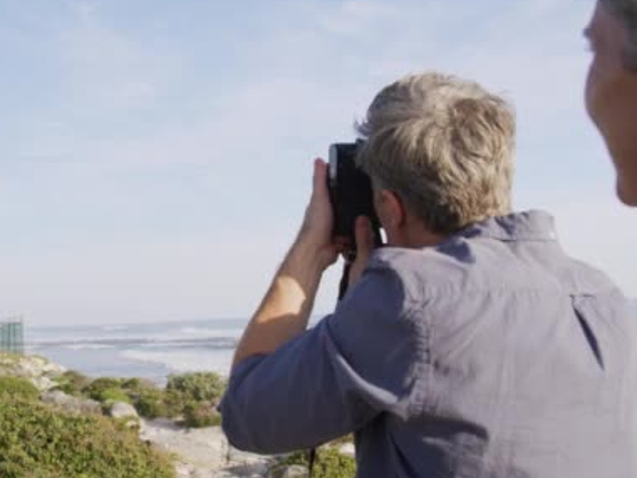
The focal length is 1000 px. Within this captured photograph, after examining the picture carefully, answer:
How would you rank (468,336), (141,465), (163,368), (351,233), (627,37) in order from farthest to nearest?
(163,368), (141,465), (351,233), (468,336), (627,37)

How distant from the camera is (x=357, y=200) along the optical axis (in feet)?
7.31

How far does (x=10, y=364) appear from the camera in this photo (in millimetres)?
28588

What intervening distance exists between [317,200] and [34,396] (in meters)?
15.5

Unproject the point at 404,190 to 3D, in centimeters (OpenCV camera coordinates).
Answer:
(18, -10, 211)

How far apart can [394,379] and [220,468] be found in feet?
31.6

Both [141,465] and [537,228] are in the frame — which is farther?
[141,465]

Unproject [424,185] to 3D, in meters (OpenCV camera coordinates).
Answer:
(0.22, -0.11, 2.09)

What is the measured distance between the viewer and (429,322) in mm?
1859

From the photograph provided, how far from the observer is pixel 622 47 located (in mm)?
1088

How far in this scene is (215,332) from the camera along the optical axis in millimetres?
75736

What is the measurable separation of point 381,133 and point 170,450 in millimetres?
10200

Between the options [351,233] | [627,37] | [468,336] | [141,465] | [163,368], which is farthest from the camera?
[163,368]

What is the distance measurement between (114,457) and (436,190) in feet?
24.9

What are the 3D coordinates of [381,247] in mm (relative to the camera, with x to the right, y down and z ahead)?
(136, 18, 2191)

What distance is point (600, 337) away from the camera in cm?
207

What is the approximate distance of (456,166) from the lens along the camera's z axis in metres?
2.08

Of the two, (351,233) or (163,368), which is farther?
(163,368)

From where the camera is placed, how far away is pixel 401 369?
6.10 ft

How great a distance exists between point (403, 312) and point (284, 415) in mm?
308

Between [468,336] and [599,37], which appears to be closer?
[599,37]

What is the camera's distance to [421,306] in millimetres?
1860

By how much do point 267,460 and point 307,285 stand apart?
29.8ft
